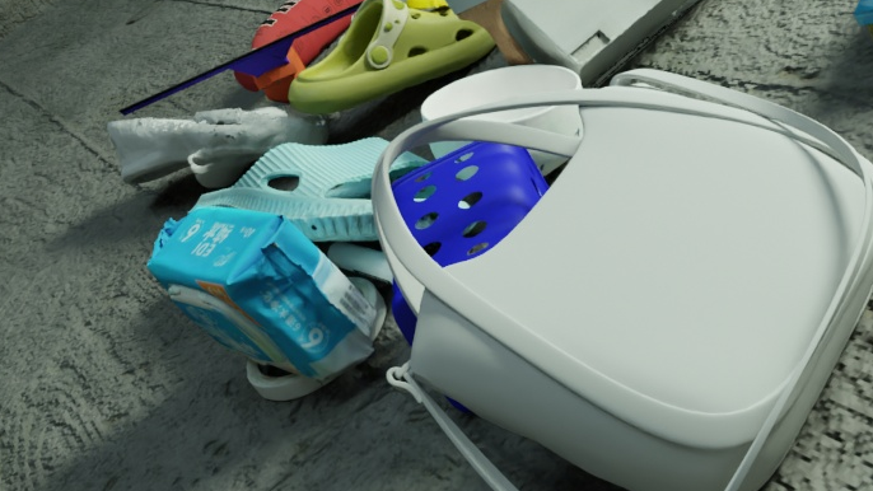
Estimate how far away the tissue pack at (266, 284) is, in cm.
67.4
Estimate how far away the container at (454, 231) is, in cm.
60.5
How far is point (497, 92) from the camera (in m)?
0.720
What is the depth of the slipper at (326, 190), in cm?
78.0
